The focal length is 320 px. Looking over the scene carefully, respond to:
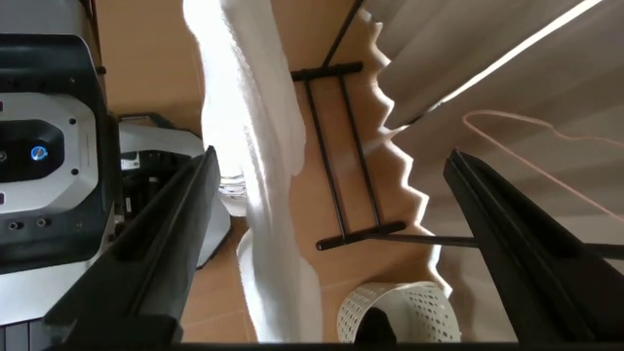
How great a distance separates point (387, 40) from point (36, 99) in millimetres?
1313

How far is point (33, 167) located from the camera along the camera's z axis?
373 mm

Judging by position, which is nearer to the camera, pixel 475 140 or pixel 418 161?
pixel 475 140

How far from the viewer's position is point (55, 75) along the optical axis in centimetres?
39.5

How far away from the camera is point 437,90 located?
109.5 cm

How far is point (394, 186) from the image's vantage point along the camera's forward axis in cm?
142.2

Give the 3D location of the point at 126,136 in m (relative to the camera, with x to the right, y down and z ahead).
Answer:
(-0.586, -0.126, 1.005)

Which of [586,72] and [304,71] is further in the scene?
[304,71]

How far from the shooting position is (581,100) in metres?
0.657

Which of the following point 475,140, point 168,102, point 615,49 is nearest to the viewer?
point 615,49

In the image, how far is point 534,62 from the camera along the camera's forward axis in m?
0.730

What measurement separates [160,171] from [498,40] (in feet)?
3.532

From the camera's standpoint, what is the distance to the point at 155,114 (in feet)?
3.519

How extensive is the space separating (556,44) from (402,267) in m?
0.982

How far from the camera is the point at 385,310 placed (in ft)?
4.249

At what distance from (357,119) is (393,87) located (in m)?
0.211

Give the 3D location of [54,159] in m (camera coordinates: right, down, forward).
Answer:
(-0.309, -0.020, 0.378)

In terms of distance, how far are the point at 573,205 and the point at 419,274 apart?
771 mm

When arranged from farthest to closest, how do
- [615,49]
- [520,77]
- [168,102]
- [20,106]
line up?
[168,102], [520,77], [615,49], [20,106]

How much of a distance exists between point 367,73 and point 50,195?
1.365 meters

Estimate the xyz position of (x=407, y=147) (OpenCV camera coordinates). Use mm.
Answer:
(443, -127, 1400)

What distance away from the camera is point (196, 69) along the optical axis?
52.40 inches

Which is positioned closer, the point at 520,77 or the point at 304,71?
the point at 520,77
